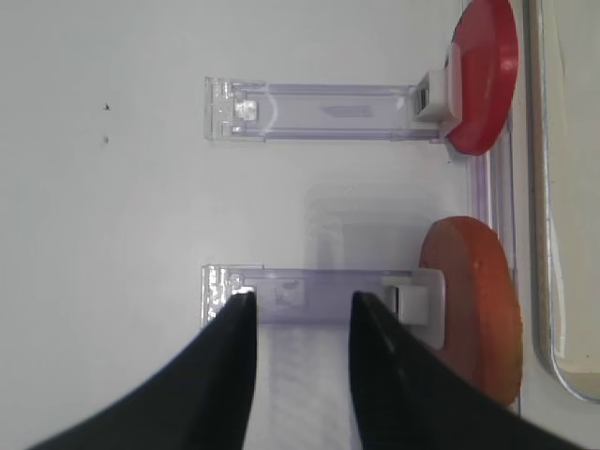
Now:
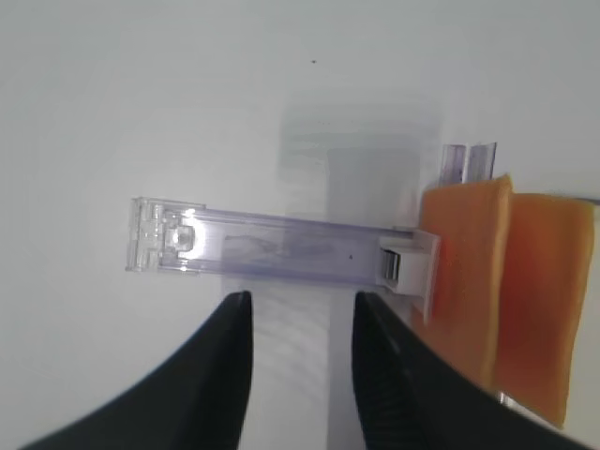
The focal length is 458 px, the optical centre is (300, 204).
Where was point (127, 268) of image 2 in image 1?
out of view
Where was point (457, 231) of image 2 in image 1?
out of view
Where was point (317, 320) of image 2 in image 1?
out of view
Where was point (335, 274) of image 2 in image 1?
out of view
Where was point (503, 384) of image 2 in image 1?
out of view
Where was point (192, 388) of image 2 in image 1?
on the gripper
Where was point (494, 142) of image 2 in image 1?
out of view
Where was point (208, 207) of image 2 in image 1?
out of view
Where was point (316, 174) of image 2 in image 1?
out of view
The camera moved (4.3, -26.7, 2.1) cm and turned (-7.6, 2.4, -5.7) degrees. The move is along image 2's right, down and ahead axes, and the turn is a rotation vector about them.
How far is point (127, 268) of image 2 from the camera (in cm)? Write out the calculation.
Match in image 1: out of view, so can't triangulate
Depth ≈ 24.8 cm
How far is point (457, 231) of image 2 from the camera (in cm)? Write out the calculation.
Match in image 1: out of view, so can't triangulate
Depth ≈ 19.6 cm
